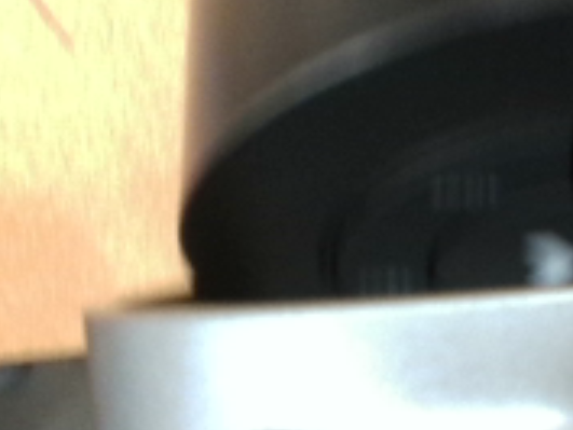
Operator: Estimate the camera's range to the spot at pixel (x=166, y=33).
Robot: 19.6 inches
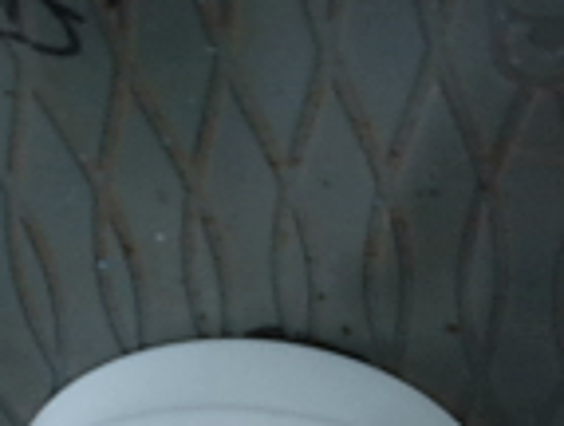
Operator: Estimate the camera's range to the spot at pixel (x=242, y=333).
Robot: 5.4 inches
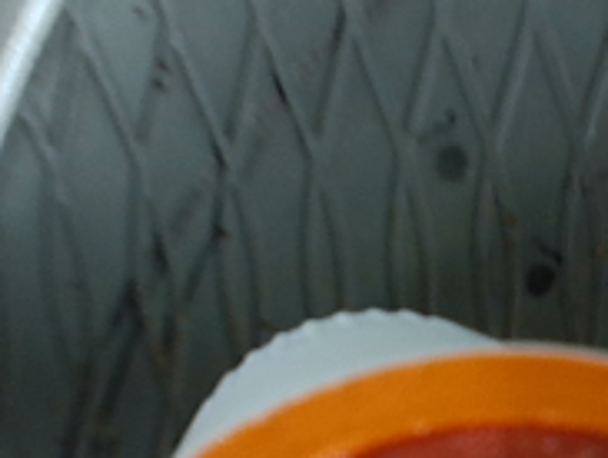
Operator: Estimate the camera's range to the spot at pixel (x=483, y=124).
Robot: 4.5 inches
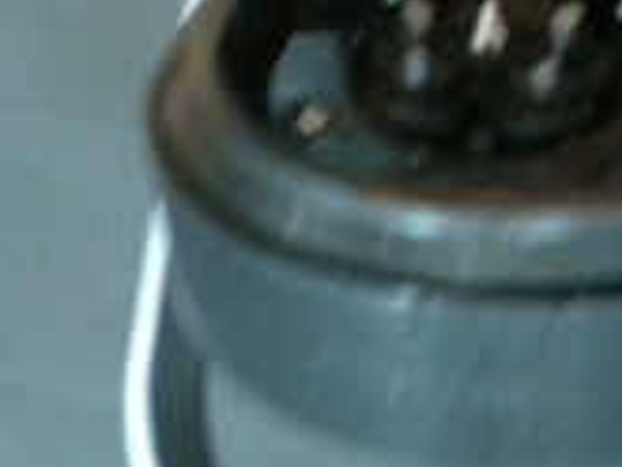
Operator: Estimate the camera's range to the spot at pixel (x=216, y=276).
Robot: 6.4 inches
